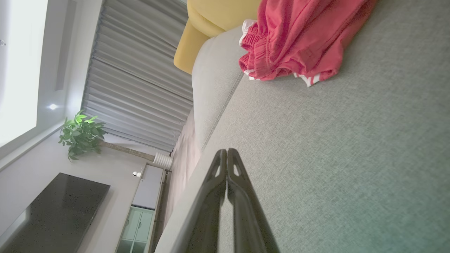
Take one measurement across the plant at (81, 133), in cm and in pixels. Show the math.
Actual size ≈ 83.5 cm
Opposite edges: (75, 160), (87, 115)
Apparent size = √((87 − 75)² + (160 − 115)²) = 47 px
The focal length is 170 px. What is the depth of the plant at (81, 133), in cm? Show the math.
Depth = focal length × actual size ÷ apparent size = 170 × 83.5 ÷ 47 = 302.0 cm
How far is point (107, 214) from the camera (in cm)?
233.2
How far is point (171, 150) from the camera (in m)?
4.223
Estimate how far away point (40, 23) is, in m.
2.063
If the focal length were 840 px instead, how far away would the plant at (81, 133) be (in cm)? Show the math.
Depth = focal length × actual size ÷ apparent size = 840 × 83.5 ÷ 47 = 1492.3 cm
